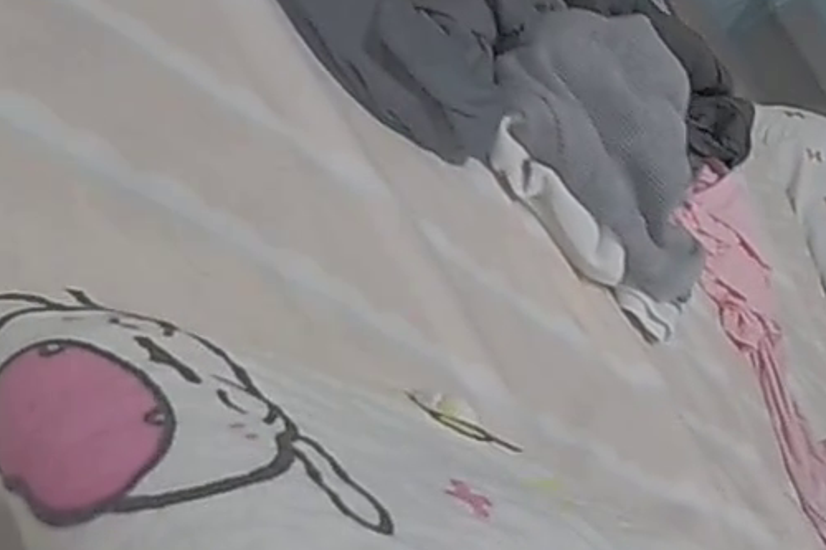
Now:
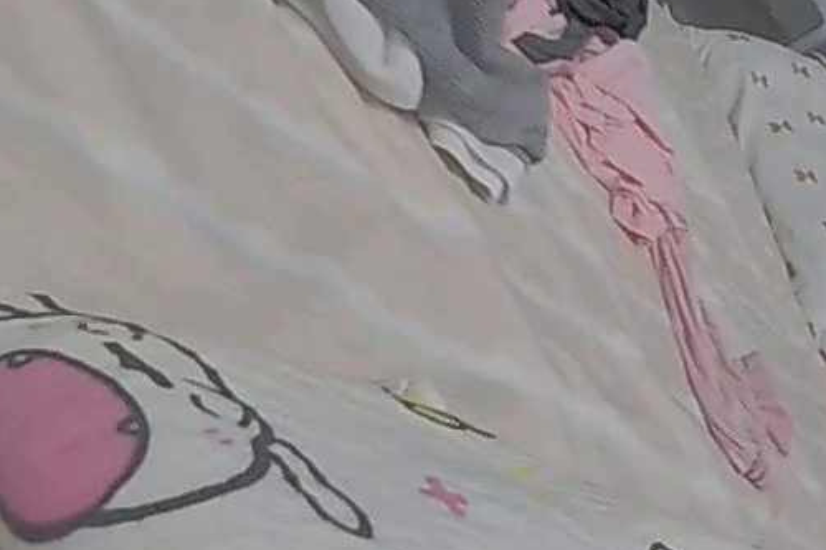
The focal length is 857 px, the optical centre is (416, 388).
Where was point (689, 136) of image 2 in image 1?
[770, 233]
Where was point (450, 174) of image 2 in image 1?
[632, 329]
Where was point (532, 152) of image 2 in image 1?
[683, 296]
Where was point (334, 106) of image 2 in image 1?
[555, 284]
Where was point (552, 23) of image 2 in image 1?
[673, 159]
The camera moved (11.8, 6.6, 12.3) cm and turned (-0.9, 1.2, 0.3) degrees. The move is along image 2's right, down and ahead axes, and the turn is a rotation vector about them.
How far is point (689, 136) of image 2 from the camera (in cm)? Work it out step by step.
Same point in image 1: (770, 233)
Lens distortion: too large to triangulate
Depth ≈ 102.6 cm
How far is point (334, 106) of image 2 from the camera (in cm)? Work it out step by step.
Same point in image 1: (555, 284)
Lens distortion: too large to triangulate
Depth ≈ 39.3 cm
